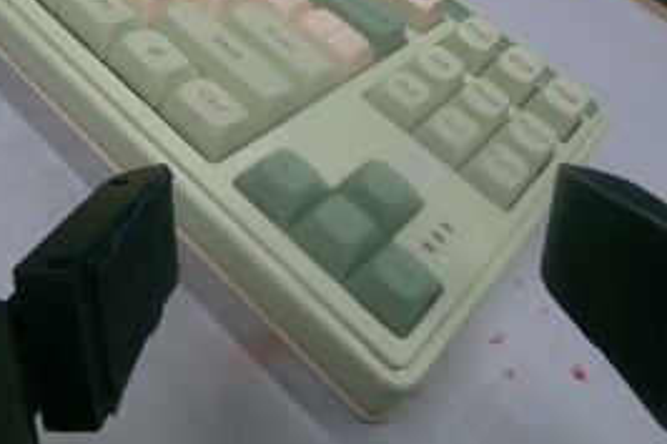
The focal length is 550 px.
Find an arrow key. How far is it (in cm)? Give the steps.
Pixel: (339, 222)
Edge pixels: (313, 211), (361, 259)
Span in the image = sqrt((361 - 313)**2 + (259 - 211)**2) = 68 px
Real span ~ 1.6 cm
Distance = focal length * real span / span in the image = 550 * 1.6 / 68 = 12.9 cm
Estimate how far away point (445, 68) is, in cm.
18.2
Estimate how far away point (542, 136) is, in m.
0.175
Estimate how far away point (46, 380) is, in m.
0.068
